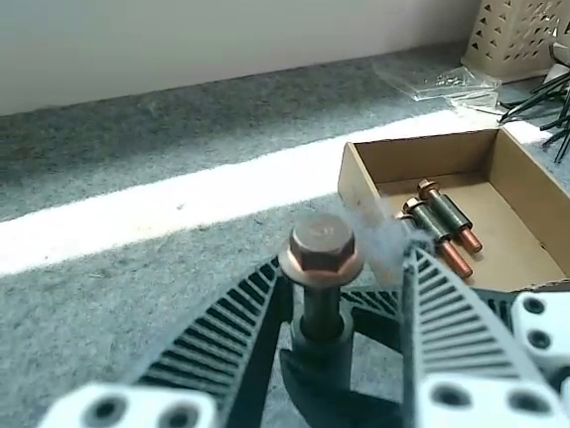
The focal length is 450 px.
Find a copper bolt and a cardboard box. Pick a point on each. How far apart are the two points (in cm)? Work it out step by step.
Copper bolt: at (453, 257), depth ~ 32.9 cm
Cardboard box: at (543, 244), depth ~ 36.0 cm
Difference across the image ~ 8.1 cm
Depth difference = 36.0 - 32.9 = 3.1 cm
Distance = sqrt(difference across the image**2 + depth difference**2) = sqrt(8.1**2 + 3.1**2) = 8.7 cm
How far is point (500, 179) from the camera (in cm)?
39.8
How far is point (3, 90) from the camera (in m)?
0.400
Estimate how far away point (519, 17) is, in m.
0.513
